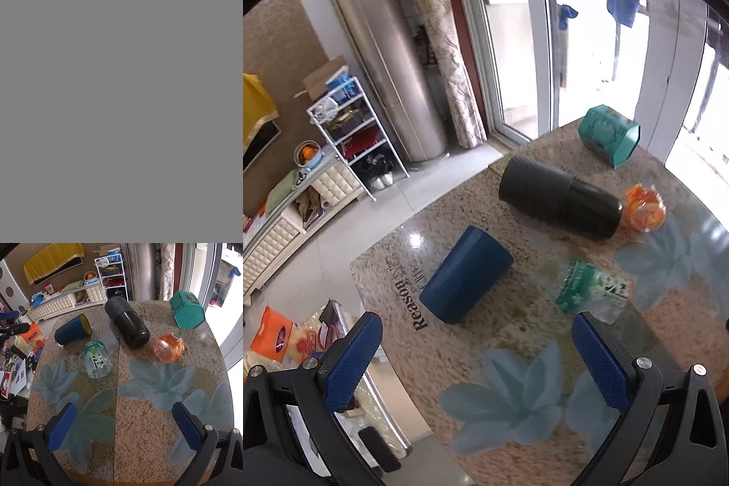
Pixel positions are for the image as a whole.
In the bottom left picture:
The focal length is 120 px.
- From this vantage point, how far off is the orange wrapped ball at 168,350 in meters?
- 0.234 m.
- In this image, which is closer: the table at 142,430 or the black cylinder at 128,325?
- The table.
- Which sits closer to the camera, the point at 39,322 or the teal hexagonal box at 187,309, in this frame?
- The teal hexagonal box at 187,309.
